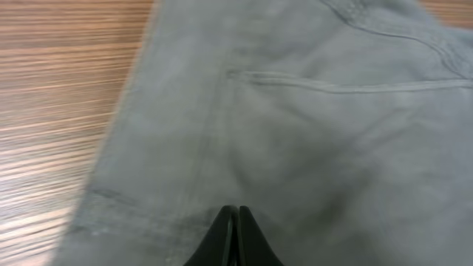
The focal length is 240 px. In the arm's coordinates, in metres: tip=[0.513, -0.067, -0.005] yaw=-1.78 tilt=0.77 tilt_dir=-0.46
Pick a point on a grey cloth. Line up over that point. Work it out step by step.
Grey cloth: at (294, 117)
Spot straight below the gripper: (228, 216)
Offset right in the image ≈ 0.034 m
Offset up in the image ≈ 0.050 m
Image right, in the arm's axes = (cos(yaw), sin(yaw)) = (cos(-1.78), sin(-1.78)) = (-0.208, -0.978)
Image up, in the arm's axes = (-sin(yaw), cos(yaw)) = (0.978, -0.208)
Move = offset right × image right + offset up × image up = 0.034 × (-0.208, -0.978) + 0.050 × (0.978, -0.208) = (0.042, -0.044) m
Goal = tip + move = (0.513, -0.067) + (0.042, -0.044) = (0.555, -0.111) m
Length of the move = √(0.042² + (-0.044)²) = 0.061 m
Lined up before moving (within 0.02 m)? 0.061 ≥ 0.02, so no
